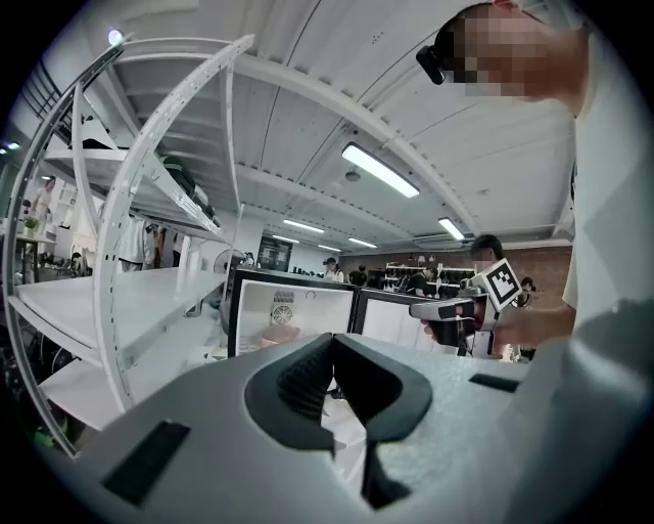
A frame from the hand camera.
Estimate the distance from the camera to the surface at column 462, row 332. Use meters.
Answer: 0.20 m
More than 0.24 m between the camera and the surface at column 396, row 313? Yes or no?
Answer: Yes
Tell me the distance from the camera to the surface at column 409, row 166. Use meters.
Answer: 1.81 m
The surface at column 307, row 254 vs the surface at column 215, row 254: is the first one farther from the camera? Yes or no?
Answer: Yes
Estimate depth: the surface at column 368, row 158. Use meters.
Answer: 1.43 m
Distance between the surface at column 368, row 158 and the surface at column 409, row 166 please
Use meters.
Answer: 0.82 m
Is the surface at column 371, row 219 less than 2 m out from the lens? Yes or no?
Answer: No
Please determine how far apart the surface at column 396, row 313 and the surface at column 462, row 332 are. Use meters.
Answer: 0.29 m
